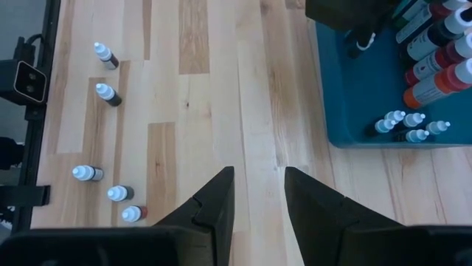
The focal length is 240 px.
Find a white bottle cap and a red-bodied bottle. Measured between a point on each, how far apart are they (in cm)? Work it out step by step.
White bottle cap: at (116, 193), depth ≈ 27.6 cm
Red-bodied bottle: at (454, 52), depth ≈ 29.7 cm
Gap across the image ≈ 44.6 cm
Depth gap = 29.7 − 27.6 = 2.1 cm
Straight-line distance = √(gap across the image² + depth gap²) = √(44.6² + 2.1²) = 44.6 cm
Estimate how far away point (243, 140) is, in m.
0.340
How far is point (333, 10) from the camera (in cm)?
23.9
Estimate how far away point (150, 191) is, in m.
0.316
